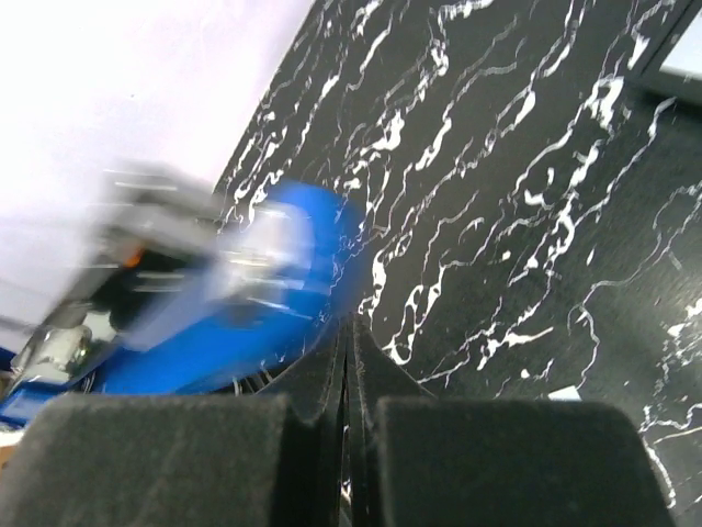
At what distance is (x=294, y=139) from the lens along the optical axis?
52.4 cm

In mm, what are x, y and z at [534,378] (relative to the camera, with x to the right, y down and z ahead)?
(132, 80, 309)

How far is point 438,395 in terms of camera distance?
0.354m

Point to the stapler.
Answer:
[264,302]

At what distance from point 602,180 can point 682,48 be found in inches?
3.48

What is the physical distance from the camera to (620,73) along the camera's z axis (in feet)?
1.004

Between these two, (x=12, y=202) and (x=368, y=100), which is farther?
(x=12, y=202)

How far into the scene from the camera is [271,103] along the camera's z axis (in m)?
0.567

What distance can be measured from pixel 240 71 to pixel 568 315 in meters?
0.521

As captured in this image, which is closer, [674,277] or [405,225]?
[674,277]

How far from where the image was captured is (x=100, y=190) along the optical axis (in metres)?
0.589

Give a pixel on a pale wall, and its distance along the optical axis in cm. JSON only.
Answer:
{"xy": [121, 77], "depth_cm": 51.9}

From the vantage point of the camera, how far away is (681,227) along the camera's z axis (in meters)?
0.269

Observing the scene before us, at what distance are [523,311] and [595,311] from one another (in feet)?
0.157

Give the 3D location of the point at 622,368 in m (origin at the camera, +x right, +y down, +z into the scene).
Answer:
(0.176, 0.065, 0.277)

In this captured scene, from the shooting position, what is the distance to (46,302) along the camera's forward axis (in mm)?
648

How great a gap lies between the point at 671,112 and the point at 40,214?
68.9 centimetres

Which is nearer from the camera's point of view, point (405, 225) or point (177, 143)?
point (405, 225)

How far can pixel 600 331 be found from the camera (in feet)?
0.945
